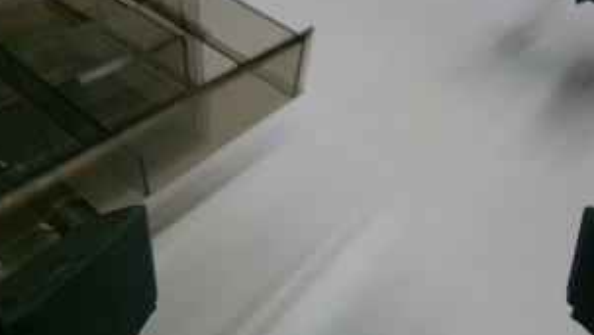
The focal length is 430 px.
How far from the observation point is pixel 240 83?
5.49 inches

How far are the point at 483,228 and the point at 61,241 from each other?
22.0cm

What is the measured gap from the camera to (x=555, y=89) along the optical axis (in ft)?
1.147

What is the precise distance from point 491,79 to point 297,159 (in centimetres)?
19.7

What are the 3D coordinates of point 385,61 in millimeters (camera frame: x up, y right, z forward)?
(85, 71, 344)

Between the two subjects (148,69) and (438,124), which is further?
(438,124)

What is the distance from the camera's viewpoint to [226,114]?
0.144 metres

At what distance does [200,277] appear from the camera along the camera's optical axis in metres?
0.197

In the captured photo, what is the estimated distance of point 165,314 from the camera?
183 mm

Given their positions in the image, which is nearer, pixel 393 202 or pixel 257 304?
pixel 257 304

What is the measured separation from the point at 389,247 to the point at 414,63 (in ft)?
0.611

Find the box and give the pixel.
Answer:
(93, 83)

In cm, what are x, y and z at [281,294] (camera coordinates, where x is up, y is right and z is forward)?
(-5.9, -0.7, 19.5)

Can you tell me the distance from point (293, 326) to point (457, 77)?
251 mm

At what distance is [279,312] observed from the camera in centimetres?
18.9

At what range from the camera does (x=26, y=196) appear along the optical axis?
0.320ft

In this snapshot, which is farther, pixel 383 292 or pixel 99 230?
pixel 383 292

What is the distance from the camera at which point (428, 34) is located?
0.385 m
